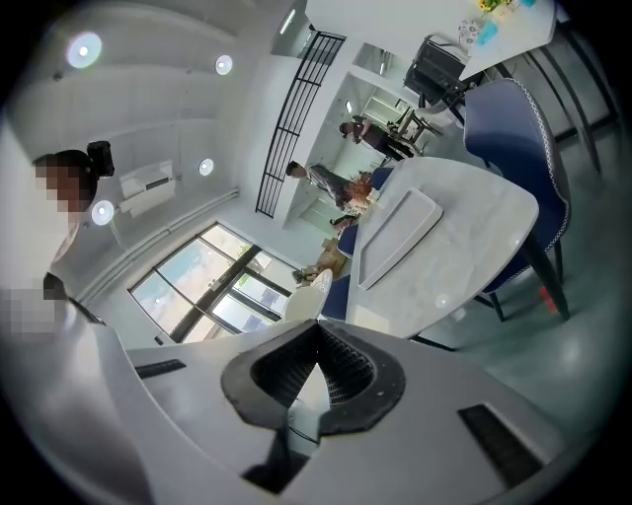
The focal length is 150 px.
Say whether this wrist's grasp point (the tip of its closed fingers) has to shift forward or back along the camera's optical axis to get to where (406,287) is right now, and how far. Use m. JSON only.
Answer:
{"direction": "forward", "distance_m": 0.219}

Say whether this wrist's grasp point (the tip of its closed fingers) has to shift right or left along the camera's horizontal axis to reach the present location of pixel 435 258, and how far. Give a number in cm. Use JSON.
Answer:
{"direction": "right", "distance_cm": 26.7}

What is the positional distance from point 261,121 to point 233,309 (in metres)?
4.97

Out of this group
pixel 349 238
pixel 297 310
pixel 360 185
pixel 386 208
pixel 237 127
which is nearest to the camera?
pixel 297 310

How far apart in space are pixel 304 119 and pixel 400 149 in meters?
2.55

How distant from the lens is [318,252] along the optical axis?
497.8cm

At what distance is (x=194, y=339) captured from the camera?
227.1 centimetres

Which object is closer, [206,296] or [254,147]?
[206,296]

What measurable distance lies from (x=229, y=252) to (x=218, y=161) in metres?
2.96

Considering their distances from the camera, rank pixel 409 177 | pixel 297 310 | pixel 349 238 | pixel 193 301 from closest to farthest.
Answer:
pixel 297 310
pixel 409 177
pixel 349 238
pixel 193 301

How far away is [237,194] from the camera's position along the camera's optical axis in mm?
4925

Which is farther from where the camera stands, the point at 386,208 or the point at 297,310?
the point at 386,208

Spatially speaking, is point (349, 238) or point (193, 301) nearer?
point (349, 238)

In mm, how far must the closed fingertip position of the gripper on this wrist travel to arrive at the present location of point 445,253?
312

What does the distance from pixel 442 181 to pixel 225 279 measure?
4.17 meters

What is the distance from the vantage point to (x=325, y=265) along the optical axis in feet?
12.75

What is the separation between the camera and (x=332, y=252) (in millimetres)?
3977

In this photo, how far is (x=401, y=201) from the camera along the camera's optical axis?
537mm

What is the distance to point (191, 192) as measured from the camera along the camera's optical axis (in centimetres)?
366.1

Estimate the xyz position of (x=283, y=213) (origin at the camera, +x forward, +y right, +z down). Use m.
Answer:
(5.088, -1.138, -1.165)

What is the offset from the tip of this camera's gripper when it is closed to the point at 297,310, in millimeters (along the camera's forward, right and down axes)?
(119, -23, 47)

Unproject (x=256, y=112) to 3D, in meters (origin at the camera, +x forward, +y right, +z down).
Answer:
(3.161, -1.675, -3.730)

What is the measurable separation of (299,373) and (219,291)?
3.94 m

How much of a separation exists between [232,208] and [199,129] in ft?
8.75

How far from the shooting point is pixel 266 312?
3.33 m

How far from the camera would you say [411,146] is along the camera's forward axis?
7.094 feet

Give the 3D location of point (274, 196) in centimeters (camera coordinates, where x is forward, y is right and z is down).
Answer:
(476.3, -142.0, -167.6)
